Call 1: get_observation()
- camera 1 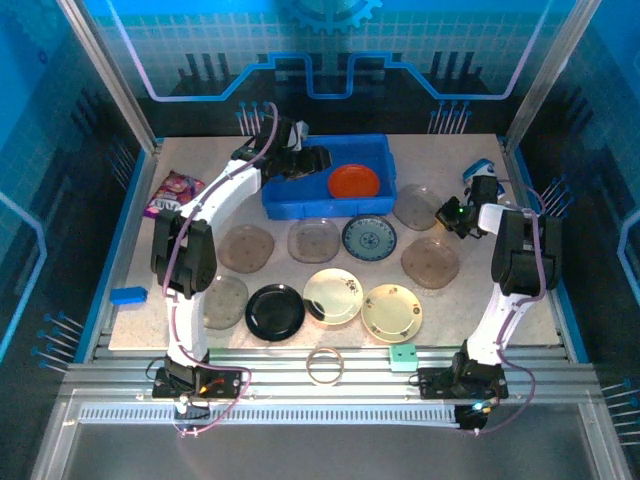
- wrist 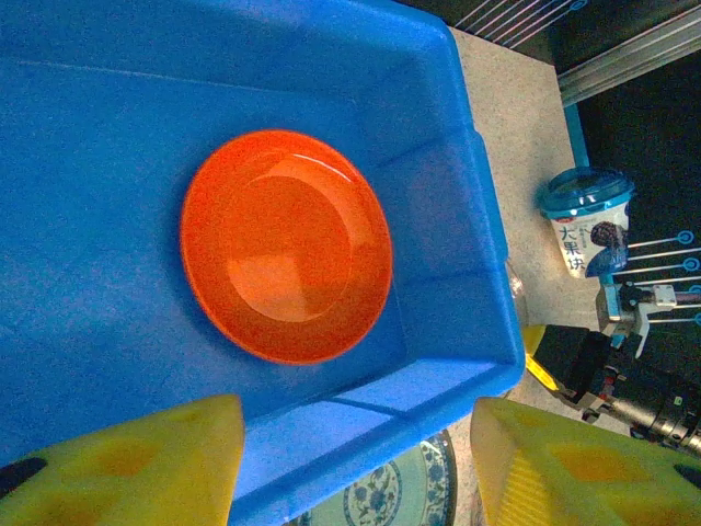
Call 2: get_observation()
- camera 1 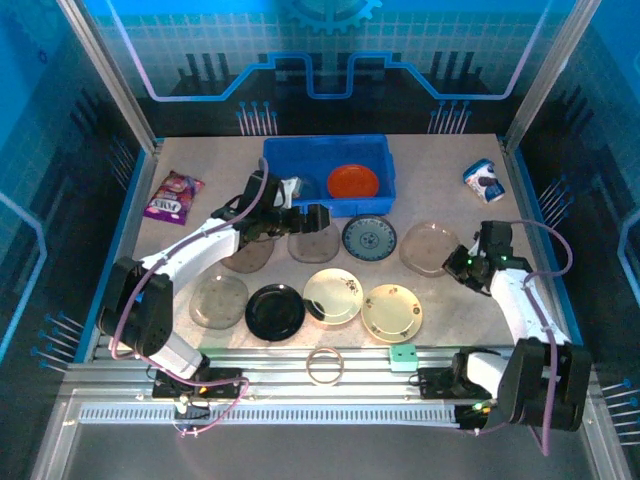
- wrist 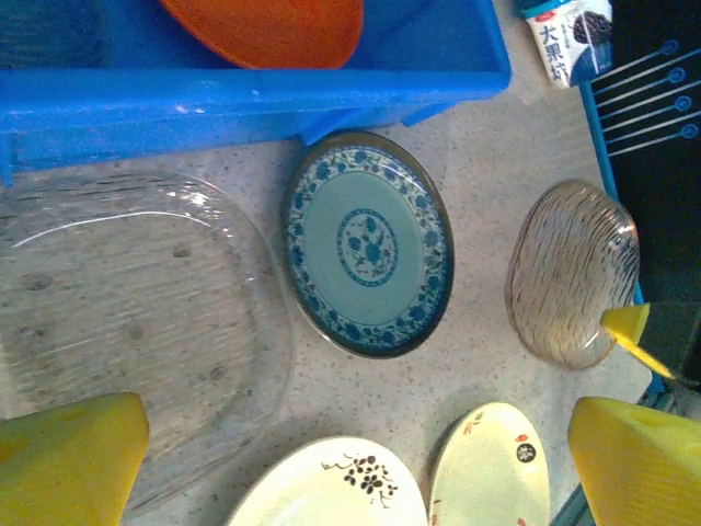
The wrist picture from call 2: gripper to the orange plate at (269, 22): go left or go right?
left
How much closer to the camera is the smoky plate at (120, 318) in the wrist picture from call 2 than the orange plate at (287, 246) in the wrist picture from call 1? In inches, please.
3.3
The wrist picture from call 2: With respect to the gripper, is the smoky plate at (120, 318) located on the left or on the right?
left
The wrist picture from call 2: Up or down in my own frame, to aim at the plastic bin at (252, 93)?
up
